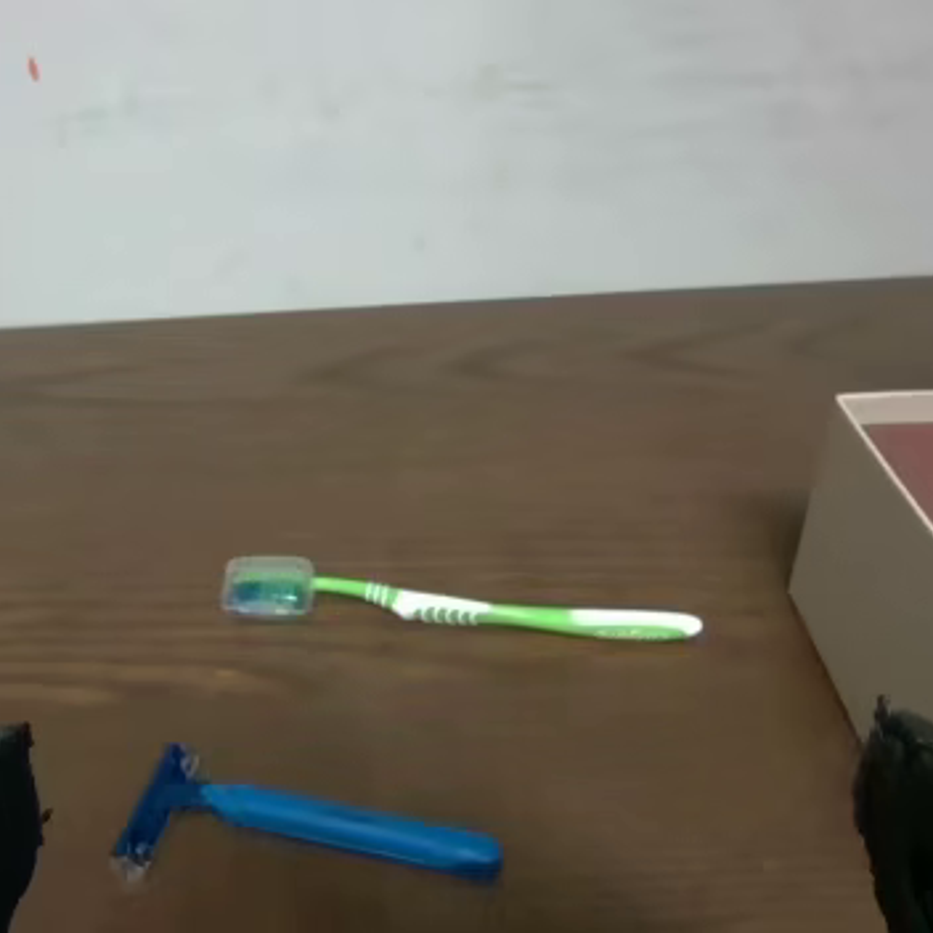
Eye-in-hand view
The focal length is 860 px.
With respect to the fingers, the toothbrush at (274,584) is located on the left.
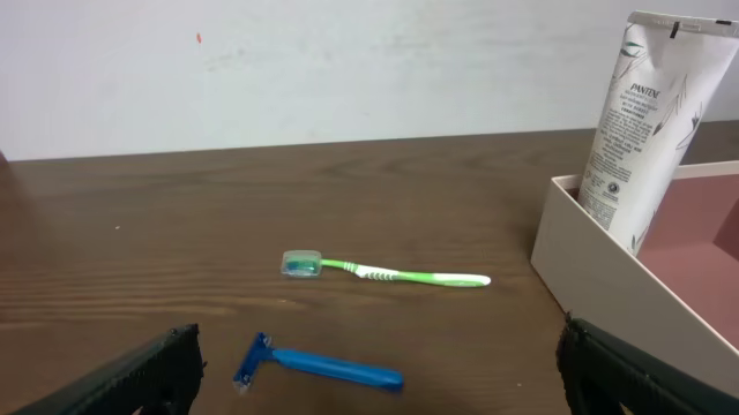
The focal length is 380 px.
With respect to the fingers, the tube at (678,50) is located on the right.
